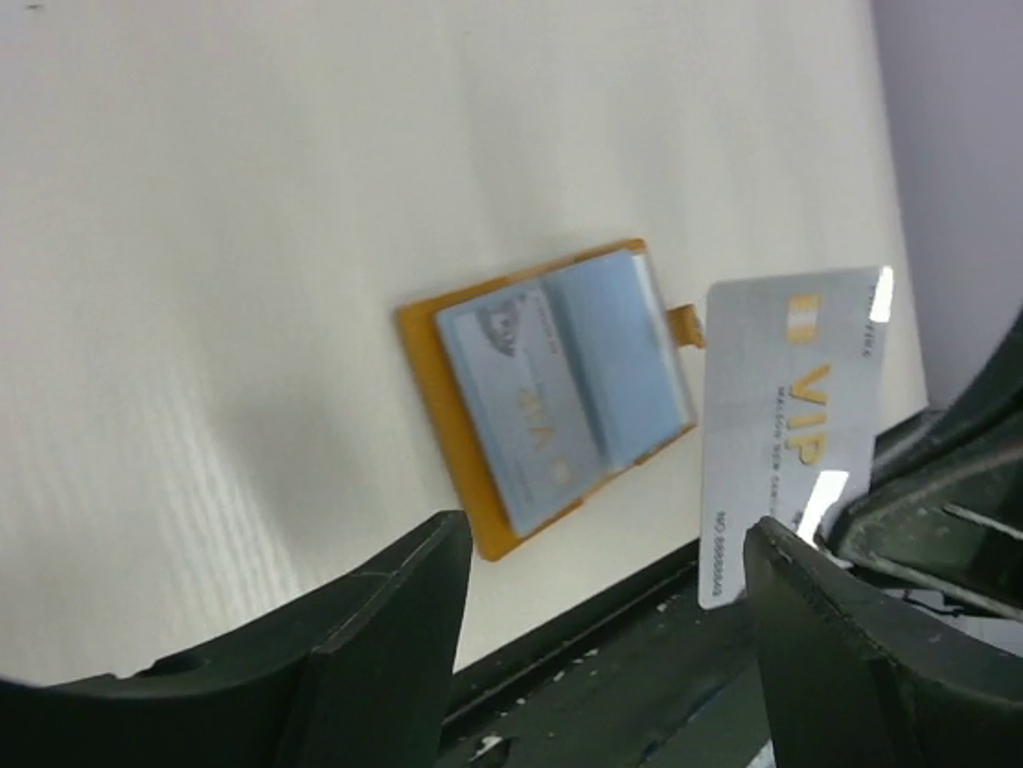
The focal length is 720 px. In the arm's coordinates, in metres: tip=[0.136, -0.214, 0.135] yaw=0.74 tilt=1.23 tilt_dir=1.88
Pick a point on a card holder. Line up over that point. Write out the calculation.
Card holder: pixel (545, 367)
Going straight down, the gripper lands at: (312, 542)
Gap right in the image ≈ 0.093 m
Gap up in the image ≈ 0.074 m
Image right, in the arm's axes = (cos(yaw), sin(yaw)) = (cos(0.74), sin(0.74)) = (0.738, 0.674)
Image up, in the arm's axes = (-sin(yaw), cos(yaw)) = (-0.674, 0.738)
Move = gap right · image right + gap up · image up = 0.093 · (0.738, 0.674) + 0.074 · (-0.674, 0.738) = (0.019, 0.117) m
Target = tip + move = (0.136, -0.214) + (0.019, 0.117) = (0.155, -0.097) m
Distance to move = √(0.019² + 0.117²) = 0.119 m
Lined up before moving (within 0.02 m)? 0.119 ≥ 0.02, so no
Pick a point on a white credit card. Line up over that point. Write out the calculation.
White credit card: pixel (795, 341)
Going straight down, the gripper lands at: (312, 542)
Gap right in the image ≈ 0.050 m
Gap up in the image ≈ 0.049 m
Image right, in the arm's axes = (cos(yaw), sin(yaw)) = (cos(0.74), sin(0.74)) = (0.738, 0.674)
Image up, in the arm's axes = (-sin(yaw), cos(yaw)) = (-0.674, 0.738)
Move = gap right · image right + gap up · image up = 0.050 · (0.738, 0.674) + 0.049 · (-0.674, 0.738) = (0.004, 0.070) m
Target = tip + move = (0.136, -0.214) + (0.004, 0.070) = (0.140, -0.144) m
Distance to move = √(0.004² + 0.070²) = 0.070 m
Lined up before moving (within 0.02 m)? 0.070 ≥ 0.02, so no
